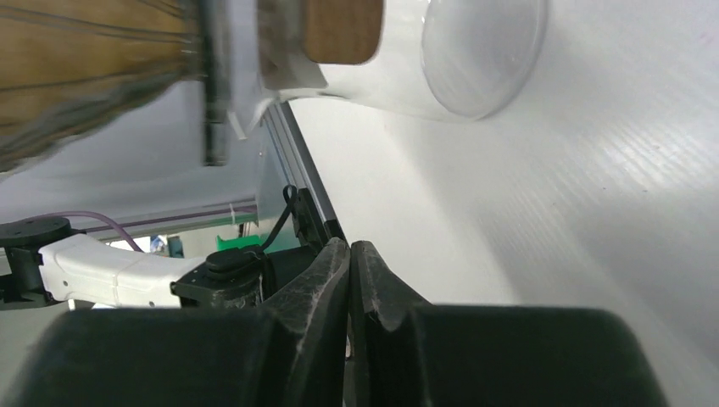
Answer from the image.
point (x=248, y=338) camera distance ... 4 cm
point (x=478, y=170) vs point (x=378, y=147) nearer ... point (x=478, y=170)
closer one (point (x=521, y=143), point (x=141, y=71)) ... point (x=141, y=71)
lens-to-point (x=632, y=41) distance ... 13 cm
